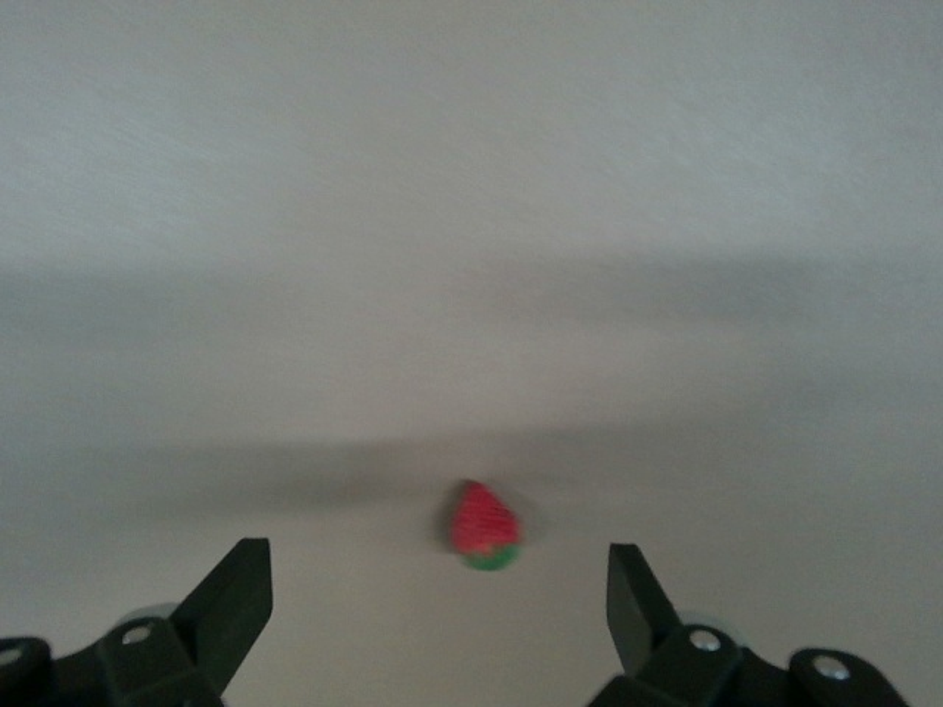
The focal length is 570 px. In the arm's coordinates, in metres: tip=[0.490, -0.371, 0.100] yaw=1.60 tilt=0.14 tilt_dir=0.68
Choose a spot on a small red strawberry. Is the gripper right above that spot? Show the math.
Small red strawberry: pixel (486, 529)
Where the gripper would land: (434, 450)
Gap right in the image ≈ 0.022 m
Gap up in the image ≈ -0.030 m
Image right, in the arm's axes = (cos(yaw), sin(yaw)) = (cos(1.60), sin(1.60)) = (-0.029, 1.000)
Image up, in the arm's axes = (-sin(yaw), cos(yaw)) = (-1.000, -0.029)
Move = gap right * image right + gap up * image up = 0.022 * (-0.029, 1.000) + (-0.030) * (-1.000, -0.029) = (0.029, 0.023) m
Target = tip + move = (0.490, -0.371) + (0.029, 0.023) = (0.519, -0.348) m
Distance to move = sqrt(0.029^2 + 0.023^2) = 0.037 m
Lined up (within 0.02 m)? 0.037 >= 0.02, so no
